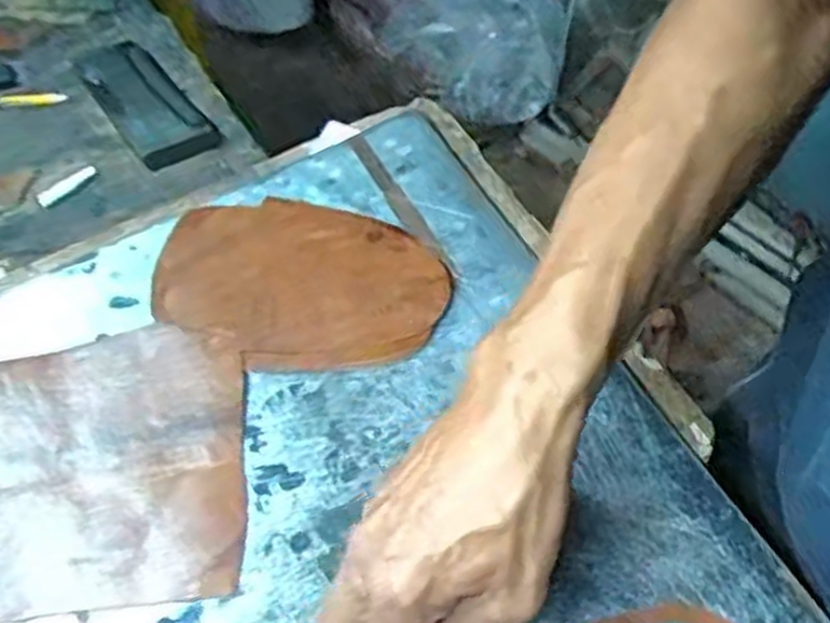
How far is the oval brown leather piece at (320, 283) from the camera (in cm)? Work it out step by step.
Edge pixels: (155, 264), (443, 314)
Real size ≈ 16.8 cm
Size in pixels = √((443 − 155)² + (314 − 264)²) = 292 px
Focal length ≈ 860 px
Distance = focal length × real size / size in pixels = 860 × 16.8 / 292 = 49.5 cm
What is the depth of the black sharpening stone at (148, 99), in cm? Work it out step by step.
Edge pixels: (96, 50), (191, 157)
Real size ≈ 10.6 cm
Size in pixels = √((191 − 96)² + (157 − 50)²) = 143 px
Distance = focal length × real size / size in pixels = 860 × 10.6 / 143 = 63.7 cm
